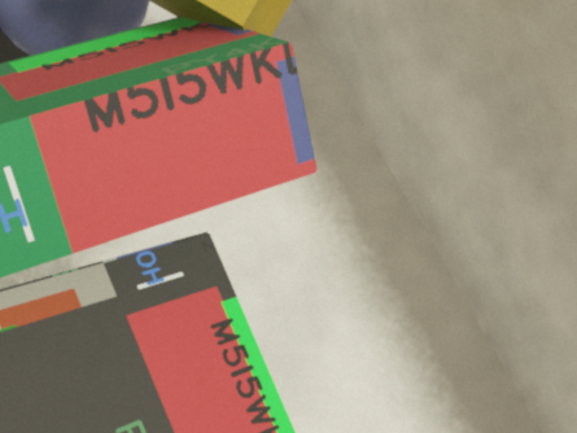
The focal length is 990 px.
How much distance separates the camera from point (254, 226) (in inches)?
19.01

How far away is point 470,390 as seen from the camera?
45.1 centimetres

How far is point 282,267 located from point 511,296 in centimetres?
11.3

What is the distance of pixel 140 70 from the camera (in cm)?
28.3

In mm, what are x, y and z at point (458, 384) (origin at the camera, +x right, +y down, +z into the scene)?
(78, 77, 452)

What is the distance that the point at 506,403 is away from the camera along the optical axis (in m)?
0.449

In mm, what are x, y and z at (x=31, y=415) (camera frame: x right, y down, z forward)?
(-71, 55, 279)

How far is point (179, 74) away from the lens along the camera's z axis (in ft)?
0.886

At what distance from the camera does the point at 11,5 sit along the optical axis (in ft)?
1.305

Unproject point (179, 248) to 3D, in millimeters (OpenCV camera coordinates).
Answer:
(-35, 10, 323)

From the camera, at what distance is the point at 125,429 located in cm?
29.0

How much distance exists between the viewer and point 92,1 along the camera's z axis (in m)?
0.395

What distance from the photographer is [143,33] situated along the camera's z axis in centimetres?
34.0
